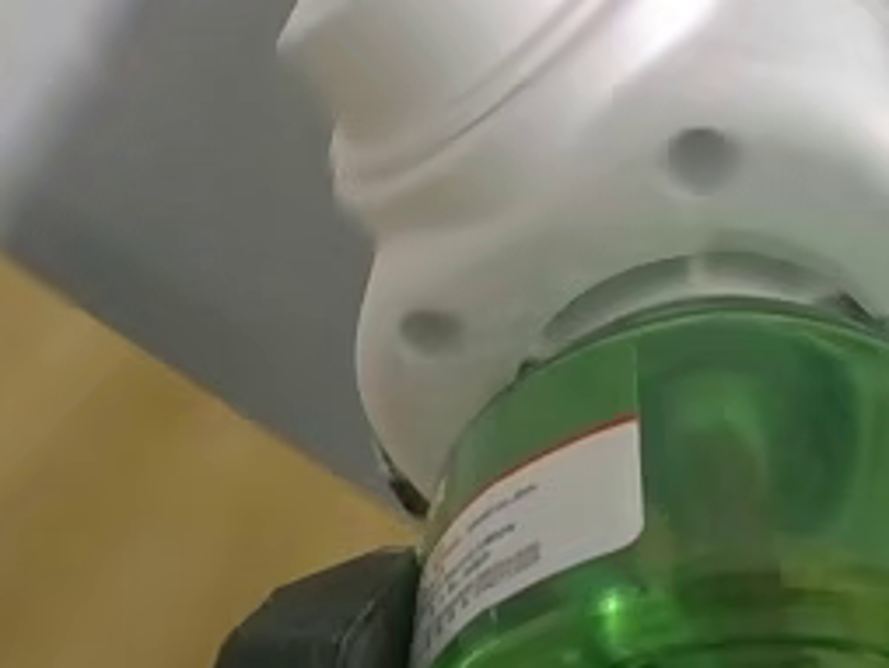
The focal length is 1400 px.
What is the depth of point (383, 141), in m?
0.105
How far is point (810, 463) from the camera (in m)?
0.083
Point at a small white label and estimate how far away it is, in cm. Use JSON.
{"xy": [568, 508], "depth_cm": 8.4}
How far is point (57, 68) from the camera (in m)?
0.613
